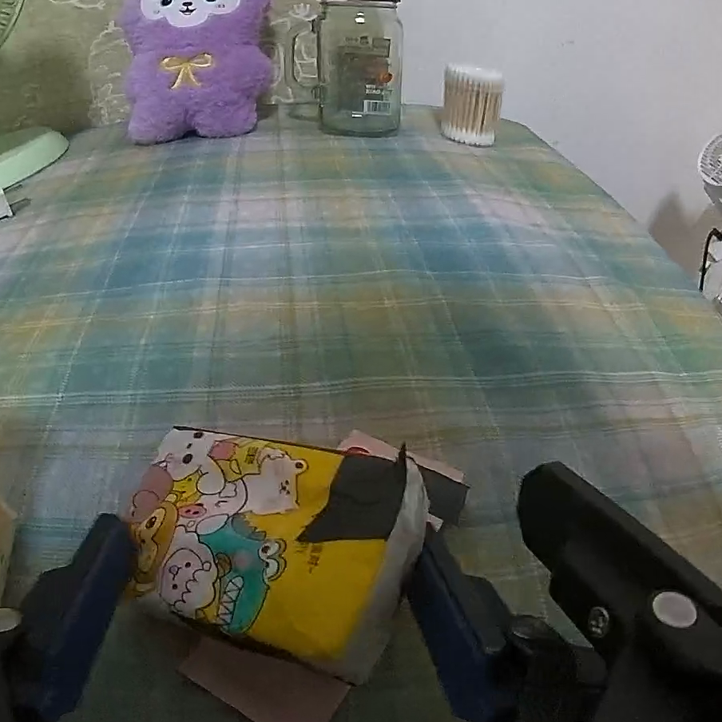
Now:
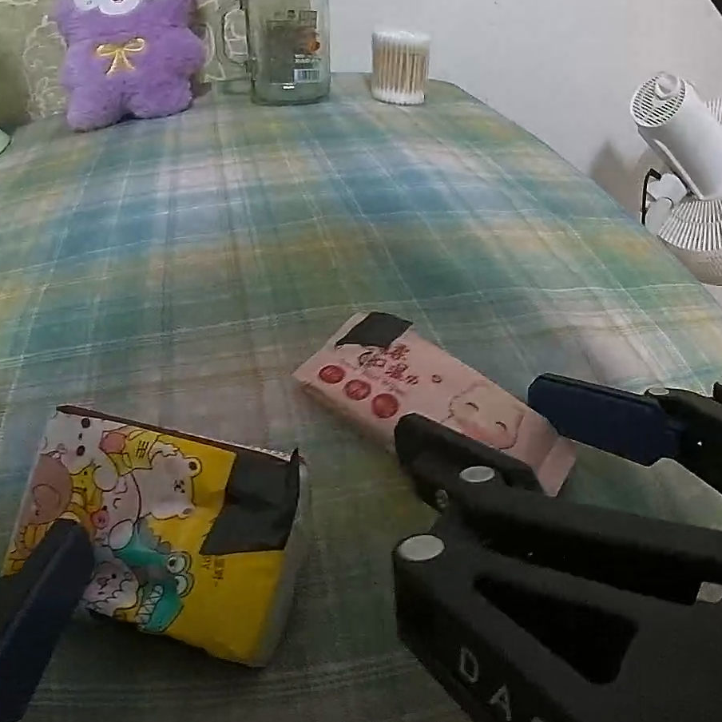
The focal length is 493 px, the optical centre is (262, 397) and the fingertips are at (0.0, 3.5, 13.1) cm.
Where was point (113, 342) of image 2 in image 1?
[155, 392]
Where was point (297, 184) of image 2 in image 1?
[360, 228]
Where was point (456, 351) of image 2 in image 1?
[513, 439]
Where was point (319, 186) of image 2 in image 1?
[384, 233]
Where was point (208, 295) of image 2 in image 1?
[260, 349]
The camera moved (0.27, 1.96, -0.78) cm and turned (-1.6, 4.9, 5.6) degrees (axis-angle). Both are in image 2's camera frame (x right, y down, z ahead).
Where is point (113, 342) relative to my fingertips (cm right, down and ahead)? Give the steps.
Same point in image 1: (155, 392)
Lens distortion: small
Without the rotation = (155, 392) rotated by (1.6, -4.9, -5.6) degrees = (109, 391)
Shift in y = 391 - 342 = 49 px
Pixels from centre = 391 - 397 = -6 px
Depth = (focal length · move down - pixels from centre · move ahead) / shift = (493 · 1.96 - (-6) · (-0.78)) / 49 = (966.28 - 4.68) / 49 = 961.6 / 49 = 19.6 cm
Right of the camera ≈ -6.1 cm
Down from the camera ≈ -2.3 cm
Offset = (right, down, depth) - fingertips = (-6.1, -2.3, 19.6) - (0.0, 3.5, 13.1) = (-6.1, -5.8, 6.5) cm
If I closed now, would that point be between the fingertips? no
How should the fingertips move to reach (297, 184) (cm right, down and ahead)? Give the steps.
Same point in image 1: (360, 228)
Lens distortion: too large to triangulate
Depth ≈ 27.1 cm
Right of the camera ≈ 2.1 cm
Down from the camera ≈ -12.6 cm
Offset = (right, down, depth) - fingertips = (2.1, -12.6, 27.1) - (0.0, 3.5, 13.1) = (2.1, -16.1, 14.0) cm
If I closed now, would that point be between the fingertips? no
